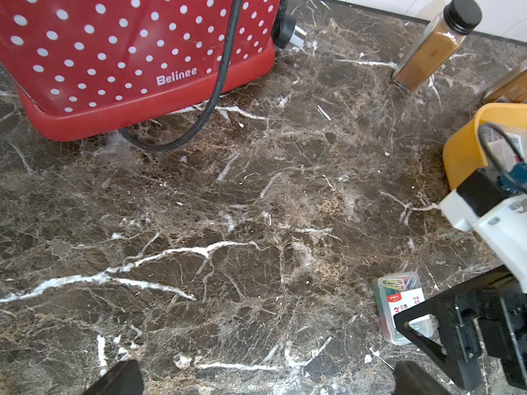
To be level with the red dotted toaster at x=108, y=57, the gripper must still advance 7.3 in.
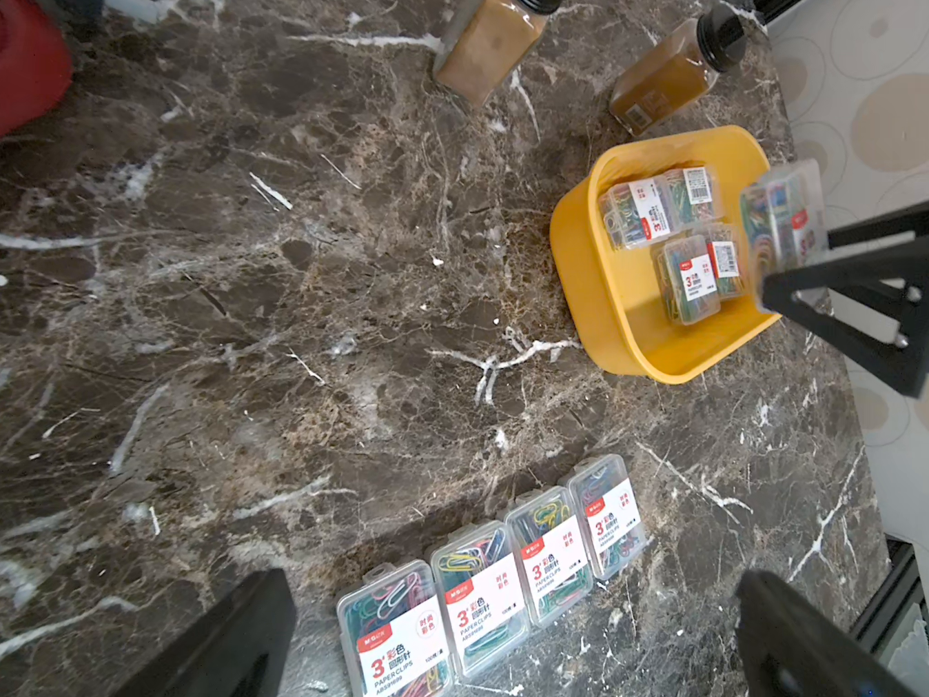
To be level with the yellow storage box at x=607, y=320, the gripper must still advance 9.0 in.
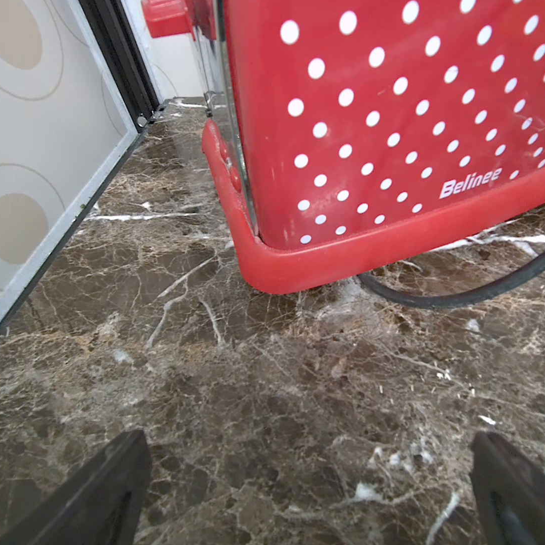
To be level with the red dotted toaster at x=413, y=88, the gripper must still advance 3.6 in.
